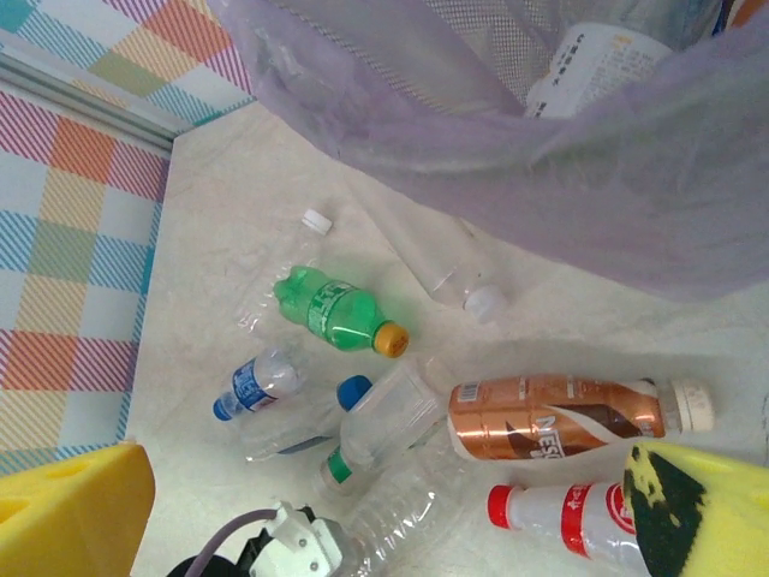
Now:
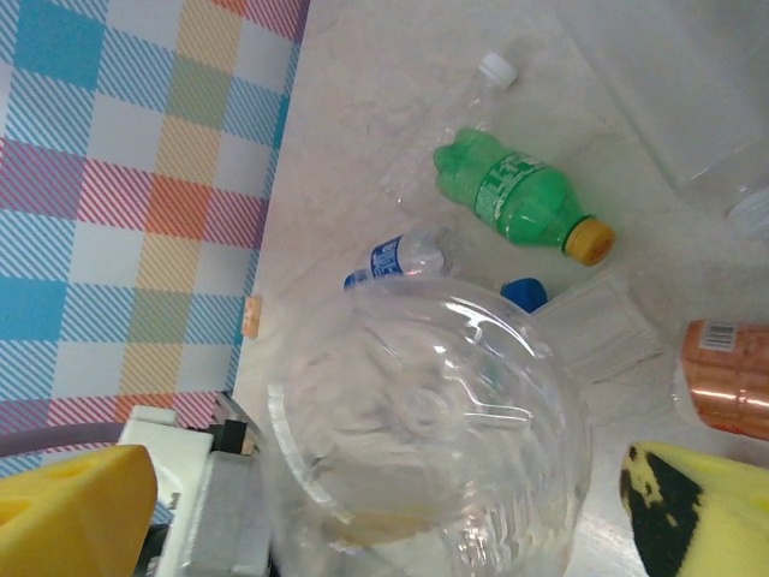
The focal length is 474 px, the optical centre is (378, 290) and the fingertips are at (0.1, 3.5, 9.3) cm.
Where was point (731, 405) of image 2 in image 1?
[482, 439]
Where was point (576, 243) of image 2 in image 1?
[380, 342]
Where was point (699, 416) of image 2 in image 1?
[469, 452]
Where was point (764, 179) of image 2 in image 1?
[479, 283]
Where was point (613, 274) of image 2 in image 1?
[405, 361]
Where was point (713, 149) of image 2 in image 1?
[444, 268]
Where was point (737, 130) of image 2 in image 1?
[455, 255]
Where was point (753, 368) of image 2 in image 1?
[488, 408]
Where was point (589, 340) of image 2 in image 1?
[397, 415]
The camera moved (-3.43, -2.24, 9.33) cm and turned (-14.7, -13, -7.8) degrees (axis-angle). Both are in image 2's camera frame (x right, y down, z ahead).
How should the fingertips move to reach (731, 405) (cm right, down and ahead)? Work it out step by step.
In image 1: (482, 439)
Lens distortion: small
Corrected for the turn = (482, 439) rotated by (14.7, 13, 7.8) degrees = (580, 339)
Shift in x = 580 - 731 = -151 px
Pixels from centre = 580 - 378 = 202 px
Depth = (focal length × move right - pixels from centre × move ahead) / shift = (474 × (-3.43) - 202 × 9.33) / (-151) = (-1625.82 - 1884.66) / (-151) = -3510.48 / (-151) = 23.2 cm
Right of the camera ≈ 17.5 cm
Down from the camera ≈ 5.7 cm
Offset = (right, down, depth) - fingertips = (17.5, 5.7, 23.2) - (0.1, 3.5, 9.3) = (17.4, 2.2, 13.9) cm
Between the fingers? no
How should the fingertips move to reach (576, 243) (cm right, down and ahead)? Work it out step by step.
In image 1: (380, 342)
Lens distortion: small
Corrected for the turn = (380, 342) rotated by (14.7, 13, 7.8) degrees = (491, 227)
Shift in x = 491 - 576 = -85 px
Pixels from centre = 491 - 378 = 113 px
Depth = (focal length × move right - pixels from centre × move ahead) / shift = (474 × (-3.43) - 113 × 9.33) / (-85) = (-1625.82 - 1054.29) / (-85) = -2680.11 / (-85) = 31.5 cm
Right of the camera = (x - centre x) × depth / focal length = (576 - 378) × 31.5 / 474 = 13.2 cm
Down from the camera = (y - centre y) × depth / focal length = (243 - 290) × 31.5 / 474 = -3.1 cm
Offset = (right, down, depth) - fingertips = (13.2, -3.1, 31.5) - (0.1, 3.5, 9.3) = (13.1, -6.6, 22.2) cm
Between the fingers? no
